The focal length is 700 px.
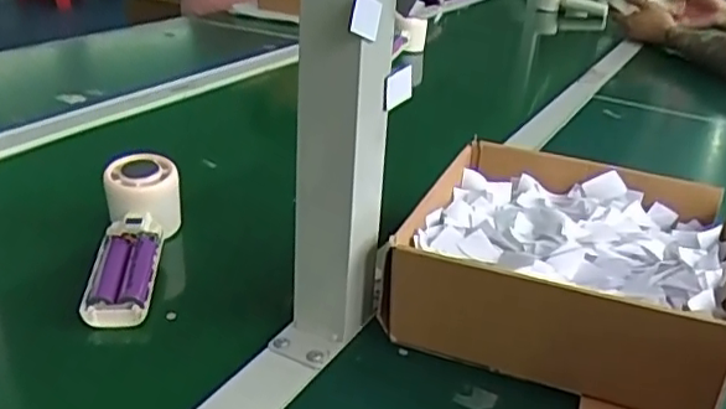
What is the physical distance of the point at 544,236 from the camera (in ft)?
1.567

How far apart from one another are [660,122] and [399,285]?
74.8cm

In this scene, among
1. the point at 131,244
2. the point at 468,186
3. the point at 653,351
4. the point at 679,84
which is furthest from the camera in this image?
the point at 679,84

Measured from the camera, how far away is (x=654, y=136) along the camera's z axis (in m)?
1.038

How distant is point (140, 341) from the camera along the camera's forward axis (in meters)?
0.468

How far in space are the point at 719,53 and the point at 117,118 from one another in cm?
99.3

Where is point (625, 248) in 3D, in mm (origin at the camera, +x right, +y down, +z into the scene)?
(174, 29, 463)

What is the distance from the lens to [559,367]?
1.355ft

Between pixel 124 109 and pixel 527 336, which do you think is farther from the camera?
pixel 124 109

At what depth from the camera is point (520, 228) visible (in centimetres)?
49.6

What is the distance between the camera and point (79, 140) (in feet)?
2.932

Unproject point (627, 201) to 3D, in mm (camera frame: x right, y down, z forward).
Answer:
(206, -2, 544)

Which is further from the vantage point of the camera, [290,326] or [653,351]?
[290,326]

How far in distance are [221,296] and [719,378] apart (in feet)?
1.022

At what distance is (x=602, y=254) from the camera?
1.489 feet

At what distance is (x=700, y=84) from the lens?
1.260 meters

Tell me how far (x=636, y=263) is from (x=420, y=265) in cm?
15.0

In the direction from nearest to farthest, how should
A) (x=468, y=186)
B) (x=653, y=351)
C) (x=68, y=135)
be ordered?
(x=653, y=351), (x=468, y=186), (x=68, y=135)

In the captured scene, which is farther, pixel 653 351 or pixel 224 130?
pixel 224 130

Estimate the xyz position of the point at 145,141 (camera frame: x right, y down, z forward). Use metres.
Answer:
(-0.290, -0.083, 0.931)

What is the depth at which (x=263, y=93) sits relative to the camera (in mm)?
940

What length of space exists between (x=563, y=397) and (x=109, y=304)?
0.960 ft

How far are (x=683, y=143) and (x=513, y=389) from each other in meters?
0.791
